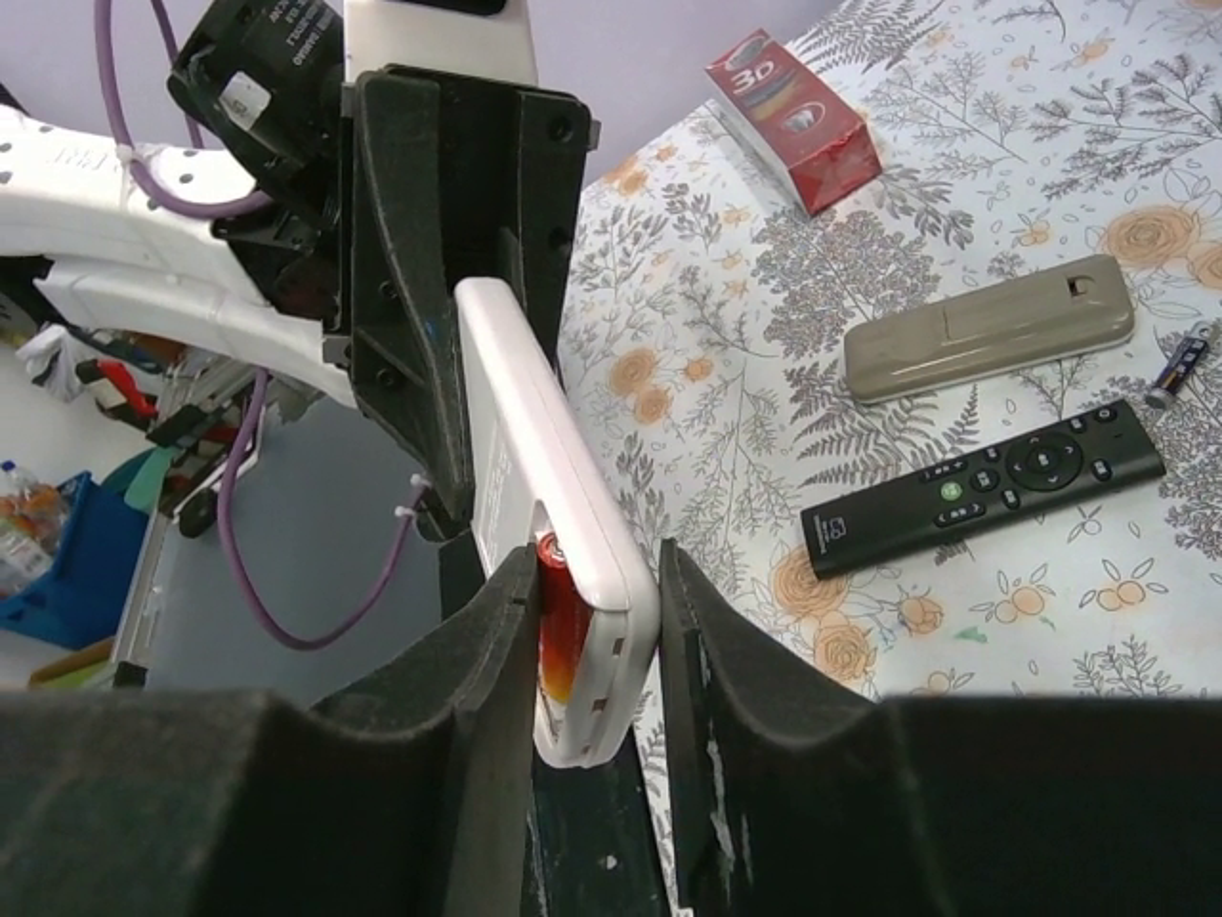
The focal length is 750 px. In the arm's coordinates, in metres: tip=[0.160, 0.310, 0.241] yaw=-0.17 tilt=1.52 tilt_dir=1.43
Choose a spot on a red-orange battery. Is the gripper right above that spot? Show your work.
Red-orange battery: at (566, 612)
Spot straight below the gripper: (604, 563)
Error right in the image ≈ -0.002 m
Error up in the image ≈ -0.013 m
Image right, in the arm's axes = (cos(yaw), sin(yaw)) = (cos(-0.17), sin(-0.17)) = (0.986, -0.169)
Image up, in the arm's axes = (-sin(yaw), cos(yaw)) = (0.169, 0.986)
Move = error right × image right + error up × image up = -0.002 × (0.986, -0.169) + (-0.013) × (0.169, 0.986) = (-0.004, -0.012) m
Target = tip + move = (0.160, 0.310) + (-0.004, -0.012) = (0.156, 0.298) m
Length of the move = √((-0.004)² + (-0.012)²) = 0.013 m
Lined up (within 0.02 m)? 0.013 < 0.02, so yes
